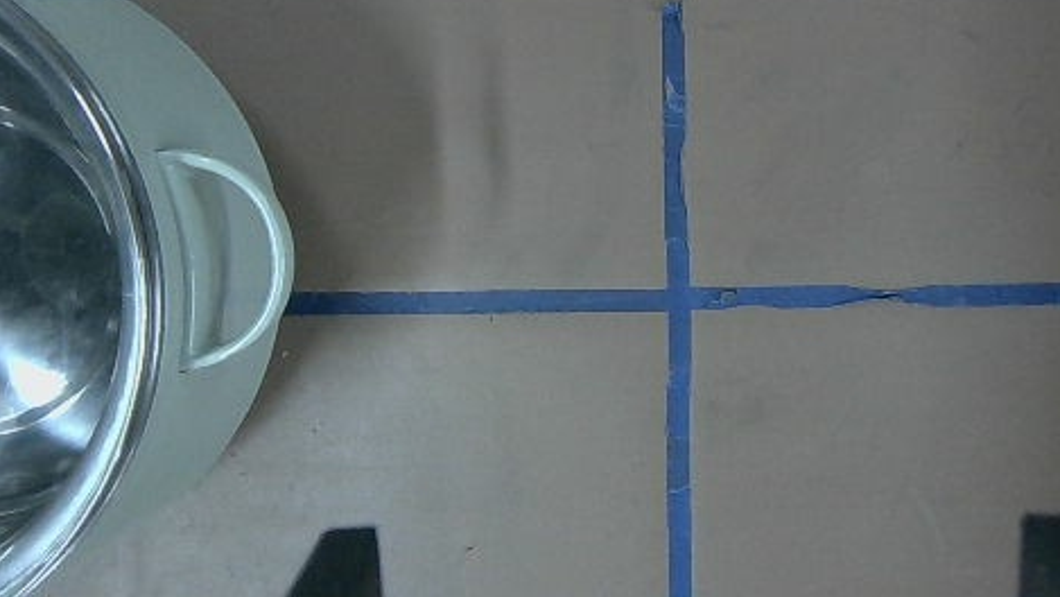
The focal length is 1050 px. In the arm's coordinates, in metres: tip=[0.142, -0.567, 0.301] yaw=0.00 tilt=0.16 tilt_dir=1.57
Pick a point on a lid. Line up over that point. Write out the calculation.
Lid: pixel (19, 265)
Where the gripper would land: (647, 328)
Offset right in the picture ≈ -0.253 m
Offset up in the picture ≈ 0.035 m
Picture right, in the arm's axes = (cos(yaw), sin(yaw)) = (cos(0.00), sin(0.00)) = (1.000, 0.000)
Picture up, in the arm's axes = (-sin(yaw), cos(yaw)) = (0.000, 1.000)
Move = offset right · picture right + offset up · picture up = -0.253 · (1.000, 0.000) + 0.035 · (0.000, 1.000) = (-0.253, 0.035) m
Target = tip + move = (0.142, -0.567) + (-0.253, 0.035) = (-0.111, -0.532) m
Distance to move = √((-0.253)² + 0.035²) = 0.255 m
Lined up already (within 0.02 m)? 0.255 ≥ 0.02, so no
